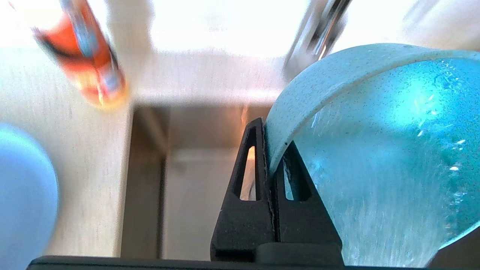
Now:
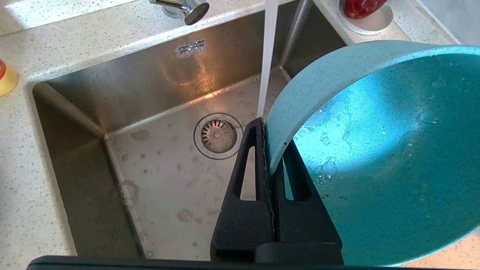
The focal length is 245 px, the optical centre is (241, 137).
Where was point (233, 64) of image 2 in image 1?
hidden
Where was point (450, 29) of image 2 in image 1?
out of view
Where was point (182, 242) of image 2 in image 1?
out of view
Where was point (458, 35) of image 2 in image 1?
out of view
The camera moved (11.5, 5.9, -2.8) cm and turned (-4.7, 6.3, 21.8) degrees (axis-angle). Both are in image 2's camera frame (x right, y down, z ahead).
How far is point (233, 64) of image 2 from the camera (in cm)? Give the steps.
Same point in image 1: hidden, so can't triangulate
Depth by eye ≈ 54.0 cm
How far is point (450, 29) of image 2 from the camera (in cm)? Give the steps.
Same point in image 1: out of view, so can't triangulate
Depth by eye ≈ 42.5 cm
